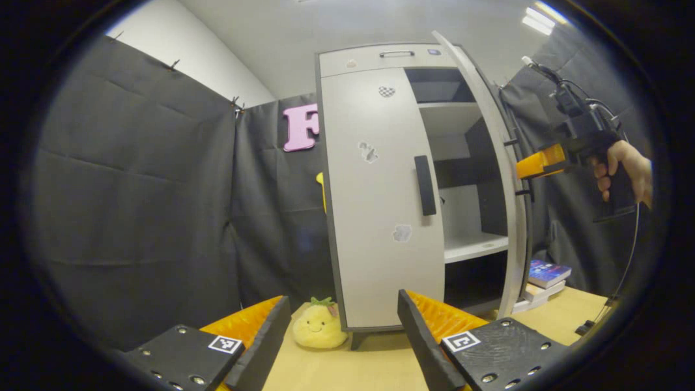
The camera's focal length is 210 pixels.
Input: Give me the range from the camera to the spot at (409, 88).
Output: 21.5 inches.
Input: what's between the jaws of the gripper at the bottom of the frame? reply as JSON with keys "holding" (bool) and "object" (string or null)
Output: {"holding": false, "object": null}
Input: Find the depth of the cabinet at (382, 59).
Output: 22.7 inches.
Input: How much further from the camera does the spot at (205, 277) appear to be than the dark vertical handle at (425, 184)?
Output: 15.4 inches.
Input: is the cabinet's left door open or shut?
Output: shut
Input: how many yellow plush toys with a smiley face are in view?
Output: There is one yellow smiley plush toy.
